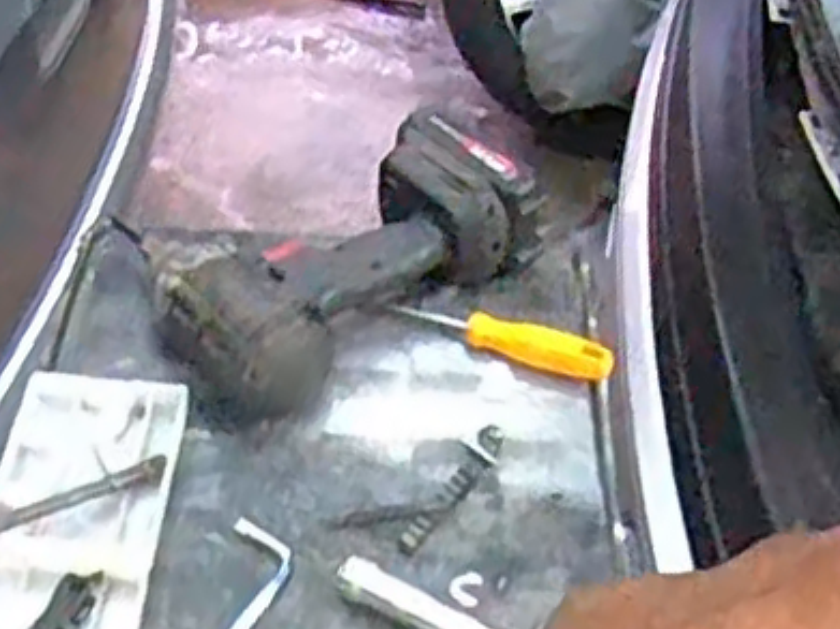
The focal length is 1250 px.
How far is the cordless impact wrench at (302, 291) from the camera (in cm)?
75.4
